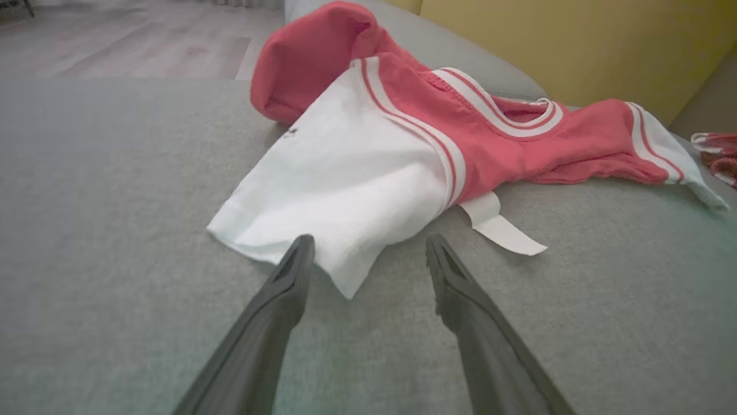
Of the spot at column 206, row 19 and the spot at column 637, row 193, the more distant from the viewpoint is the spot at column 206, row 19.
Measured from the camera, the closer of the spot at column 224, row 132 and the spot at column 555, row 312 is the spot at column 555, row 312.
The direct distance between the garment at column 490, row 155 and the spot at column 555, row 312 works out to 9.6 cm.
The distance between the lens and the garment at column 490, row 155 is 17.6 cm.
